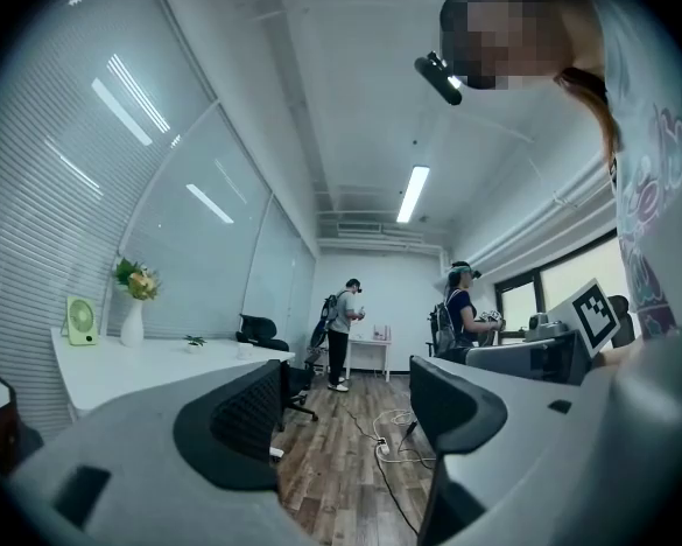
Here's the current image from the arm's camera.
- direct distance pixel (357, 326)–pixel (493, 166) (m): 3.9
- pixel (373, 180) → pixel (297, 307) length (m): 2.6
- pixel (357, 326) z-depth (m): 3.7
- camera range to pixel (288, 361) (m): 1.2
